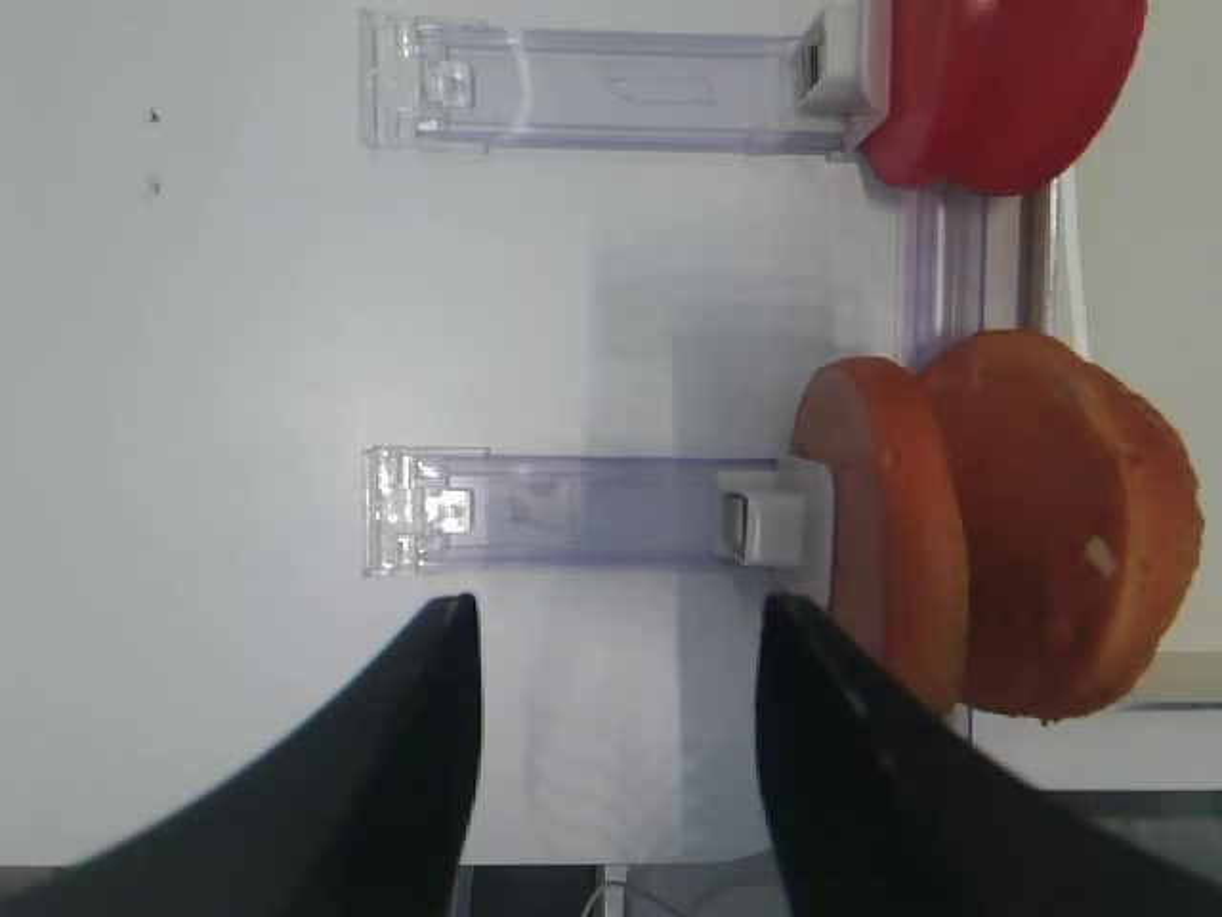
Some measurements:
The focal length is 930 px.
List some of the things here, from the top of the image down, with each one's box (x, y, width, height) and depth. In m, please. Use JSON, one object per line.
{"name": "red round object", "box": [863, 0, 283, 195], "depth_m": 0.226}
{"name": "clear plastic strip", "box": [897, 187, 92, 180], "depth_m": 0.292}
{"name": "orange round object", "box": [922, 331, 281, 389], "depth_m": 0.209}
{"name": "orange round object", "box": [792, 357, 176, 356], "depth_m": 0.195}

